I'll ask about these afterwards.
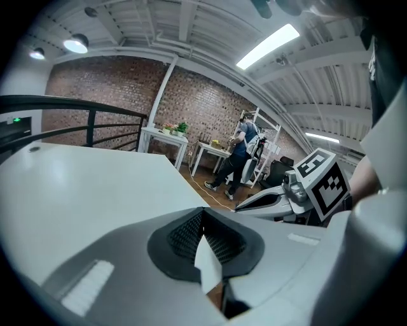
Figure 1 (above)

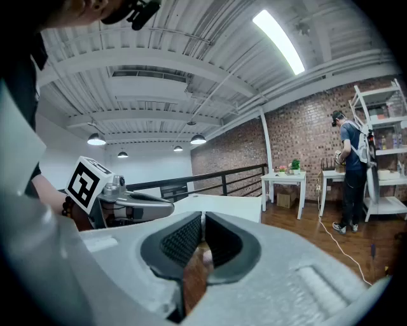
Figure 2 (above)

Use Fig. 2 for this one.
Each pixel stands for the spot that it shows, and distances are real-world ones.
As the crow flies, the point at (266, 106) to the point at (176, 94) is 2.32 m.
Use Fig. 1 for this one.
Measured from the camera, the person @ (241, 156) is 1.58 m away.
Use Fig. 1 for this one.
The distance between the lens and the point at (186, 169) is 2.34 m.
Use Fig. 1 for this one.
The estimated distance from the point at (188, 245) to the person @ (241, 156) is 1.65 m.
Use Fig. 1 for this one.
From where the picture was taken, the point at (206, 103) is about 2.18 m away.
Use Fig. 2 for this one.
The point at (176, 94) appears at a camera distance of 1.66 m.
